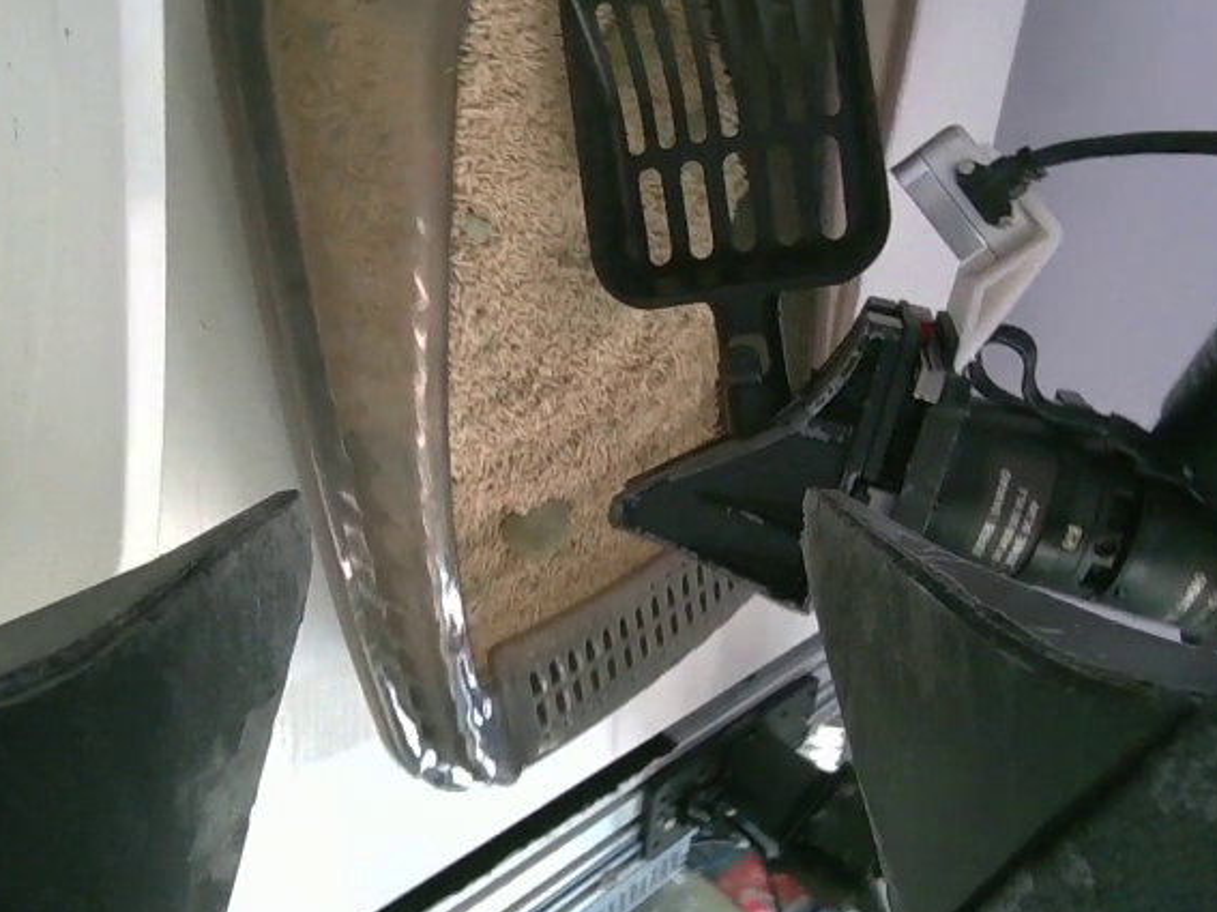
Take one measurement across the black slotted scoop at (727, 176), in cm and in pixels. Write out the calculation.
Actual size ≈ 9.7 cm
Opposite edges: (585, 196), (881, 156)
Apparent size = sqrt((881 - 585)^2 + (196 - 156)^2) = 299 px
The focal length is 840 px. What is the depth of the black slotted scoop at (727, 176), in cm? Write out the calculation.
Distance from the camera = focal length * actual size / apparent size = 840 * 9.7 / 299 = 27.3 cm
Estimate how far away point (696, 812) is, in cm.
60.3
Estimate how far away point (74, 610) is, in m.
0.093
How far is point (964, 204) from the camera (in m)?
0.241
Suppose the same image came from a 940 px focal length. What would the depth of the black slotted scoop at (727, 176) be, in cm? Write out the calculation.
Distance from the camera = focal length * actual size / apparent size = 940 * 9.7 / 299 = 30.5 cm
